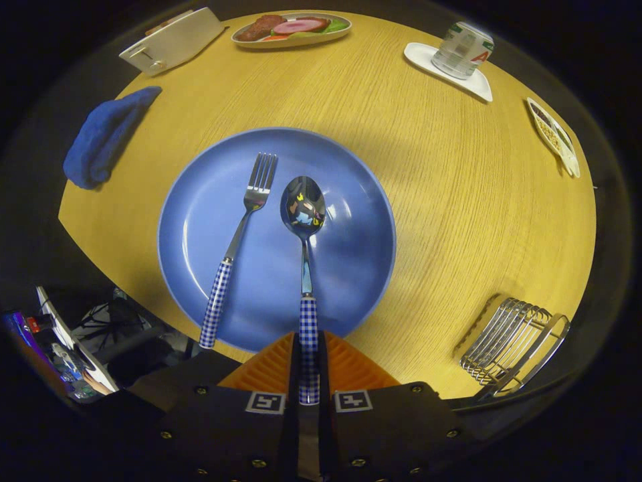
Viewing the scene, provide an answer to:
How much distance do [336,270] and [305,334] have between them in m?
0.07

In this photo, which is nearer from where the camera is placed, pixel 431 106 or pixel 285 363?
pixel 285 363

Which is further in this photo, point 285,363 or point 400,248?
point 400,248

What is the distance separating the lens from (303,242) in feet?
0.59

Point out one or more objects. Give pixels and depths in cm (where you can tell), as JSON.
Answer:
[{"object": "round blue plate", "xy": [198, 221], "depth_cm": 18.6}, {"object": "wooden bench", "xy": [446, 201], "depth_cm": 18.6}, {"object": "wire cutlery holder", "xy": [513, 345]}, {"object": "steel spoon", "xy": [304, 221], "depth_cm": 16.9}]

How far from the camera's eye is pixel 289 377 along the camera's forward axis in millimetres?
82

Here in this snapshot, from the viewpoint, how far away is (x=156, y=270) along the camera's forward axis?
7.86 inches

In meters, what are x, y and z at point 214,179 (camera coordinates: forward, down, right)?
(0.181, -0.068, -0.099)

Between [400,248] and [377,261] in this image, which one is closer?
[377,261]

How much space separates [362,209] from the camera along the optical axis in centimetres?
17.6

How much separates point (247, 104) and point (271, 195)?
140 mm

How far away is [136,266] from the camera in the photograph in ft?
0.67

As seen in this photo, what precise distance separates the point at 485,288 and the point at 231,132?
334 mm

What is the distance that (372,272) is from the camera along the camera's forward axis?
0.560ft

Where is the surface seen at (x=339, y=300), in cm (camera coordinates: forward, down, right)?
(18.0, 5.8, 1.6)

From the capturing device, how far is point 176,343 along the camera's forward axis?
74.2 cm

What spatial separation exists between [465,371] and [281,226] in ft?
1.00

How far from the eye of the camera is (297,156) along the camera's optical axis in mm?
180
